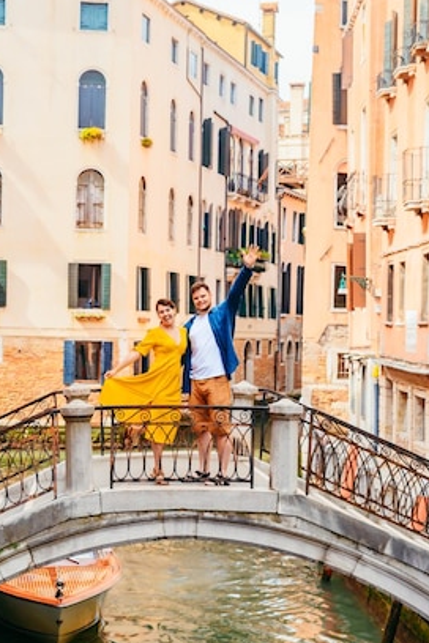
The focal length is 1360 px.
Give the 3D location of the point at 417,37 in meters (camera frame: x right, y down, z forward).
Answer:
(3.28, -4.61, 22.14)

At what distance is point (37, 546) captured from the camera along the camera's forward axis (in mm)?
11496

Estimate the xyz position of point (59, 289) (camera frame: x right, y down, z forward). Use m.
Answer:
(-4.23, -0.88, 36.89)

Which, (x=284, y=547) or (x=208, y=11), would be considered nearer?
(x=284, y=547)

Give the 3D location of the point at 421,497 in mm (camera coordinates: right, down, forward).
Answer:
(1873, 1589, 12294)

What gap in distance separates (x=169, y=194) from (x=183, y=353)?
97.4ft

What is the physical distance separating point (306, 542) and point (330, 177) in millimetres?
25309

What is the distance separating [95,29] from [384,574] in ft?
90.9

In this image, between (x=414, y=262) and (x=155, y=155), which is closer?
(x=414, y=262)

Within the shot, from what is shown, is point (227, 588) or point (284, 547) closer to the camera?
point (284, 547)

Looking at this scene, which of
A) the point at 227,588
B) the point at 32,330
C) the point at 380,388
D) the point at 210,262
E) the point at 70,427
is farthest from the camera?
the point at 210,262

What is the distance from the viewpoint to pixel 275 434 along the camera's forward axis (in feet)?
38.2

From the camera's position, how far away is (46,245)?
121ft

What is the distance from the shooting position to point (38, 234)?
3690 cm

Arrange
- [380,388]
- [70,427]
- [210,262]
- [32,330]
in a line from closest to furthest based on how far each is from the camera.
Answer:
[70,427] → [380,388] → [32,330] → [210,262]

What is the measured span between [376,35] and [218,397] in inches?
681

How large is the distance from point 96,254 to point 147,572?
1488cm

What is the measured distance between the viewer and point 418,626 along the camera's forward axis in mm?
17548

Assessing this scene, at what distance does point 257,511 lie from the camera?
462 inches

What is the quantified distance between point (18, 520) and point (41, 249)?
25.9m

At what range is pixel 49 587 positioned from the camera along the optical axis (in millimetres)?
18091

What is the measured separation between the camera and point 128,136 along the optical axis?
123 feet

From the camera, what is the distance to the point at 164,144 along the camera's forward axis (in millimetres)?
40554
